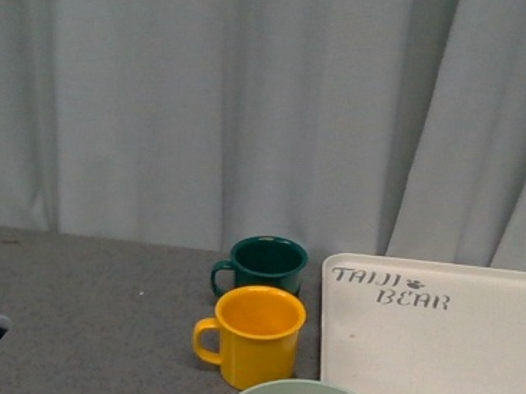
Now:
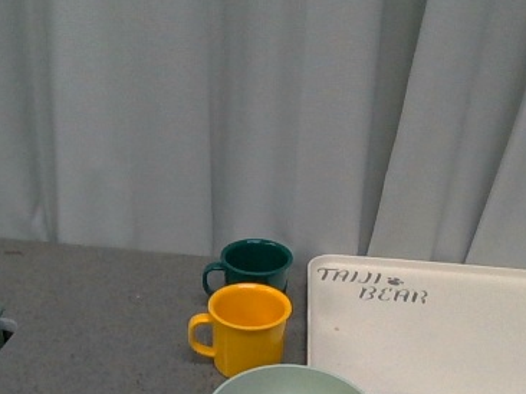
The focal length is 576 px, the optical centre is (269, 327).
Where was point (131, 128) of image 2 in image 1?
[138, 113]
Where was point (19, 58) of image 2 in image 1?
[19, 34]
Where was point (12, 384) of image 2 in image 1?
[2, 389]
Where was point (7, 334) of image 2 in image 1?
[1, 331]
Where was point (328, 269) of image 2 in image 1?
[344, 269]
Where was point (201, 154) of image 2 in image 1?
[213, 143]
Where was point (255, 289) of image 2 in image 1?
[266, 293]
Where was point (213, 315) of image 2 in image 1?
[220, 321]
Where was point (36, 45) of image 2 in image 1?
[38, 20]
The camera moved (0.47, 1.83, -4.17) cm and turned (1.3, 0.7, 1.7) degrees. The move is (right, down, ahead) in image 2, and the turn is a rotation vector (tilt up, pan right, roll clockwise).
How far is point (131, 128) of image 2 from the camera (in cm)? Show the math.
Match in image 1: (138, 113)
Lens distortion: small
Without the rotation = (138, 113) rotated by (-1.3, -0.7, -1.7) degrees = (126, 131)
Disparity in x = 126 - 131 = -5 px, too small to triangulate
Depth by eye ≈ 67.1 cm
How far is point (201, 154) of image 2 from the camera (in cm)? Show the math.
Match in image 1: (213, 143)
Lens distortion: small
Without the rotation = (213, 143) rotated by (-1.3, -0.7, -1.7) degrees = (201, 159)
Disparity in y = 159 - 154 = 5 px, too small to triangulate
Depth by eye ≈ 68.1 cm
